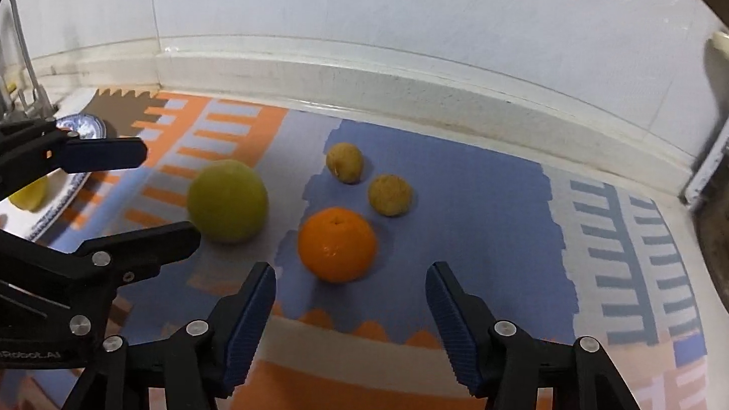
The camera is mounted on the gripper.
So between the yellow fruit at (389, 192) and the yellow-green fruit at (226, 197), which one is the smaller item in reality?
The yellow fruit

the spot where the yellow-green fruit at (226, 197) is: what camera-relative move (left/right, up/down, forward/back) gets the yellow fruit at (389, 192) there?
Left: 8.7 cm, down: 0.2 cm, back: 3.3 cm

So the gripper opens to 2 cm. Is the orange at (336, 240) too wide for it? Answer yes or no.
Yes

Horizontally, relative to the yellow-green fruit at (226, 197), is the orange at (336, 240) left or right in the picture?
Right

